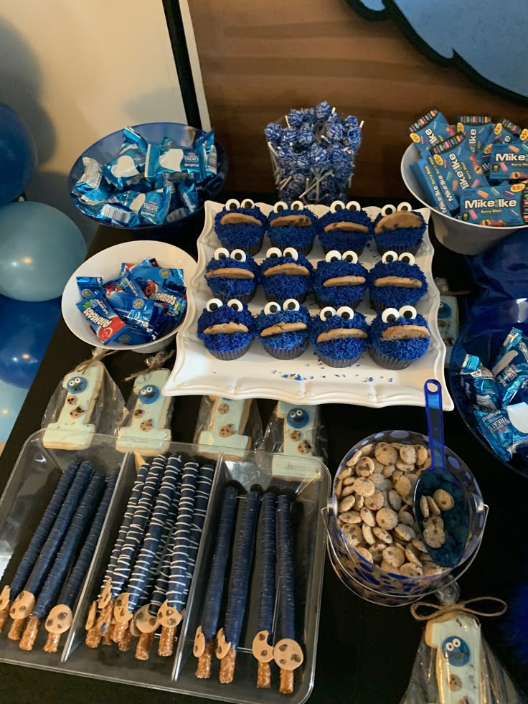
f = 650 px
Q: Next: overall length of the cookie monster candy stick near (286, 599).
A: About 18.9 cm
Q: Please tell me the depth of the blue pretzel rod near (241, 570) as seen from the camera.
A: About 65.4 cm
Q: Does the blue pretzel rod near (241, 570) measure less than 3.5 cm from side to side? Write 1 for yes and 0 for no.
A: 1
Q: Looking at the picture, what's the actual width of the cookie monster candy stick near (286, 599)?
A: About 1.4 cm
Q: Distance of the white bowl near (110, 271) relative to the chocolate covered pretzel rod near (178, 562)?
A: About 39.8 cm
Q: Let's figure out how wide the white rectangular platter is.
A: About 28.7 cm
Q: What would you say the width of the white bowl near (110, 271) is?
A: About 17.6 cm
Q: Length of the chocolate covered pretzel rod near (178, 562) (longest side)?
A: About 19.5 cm
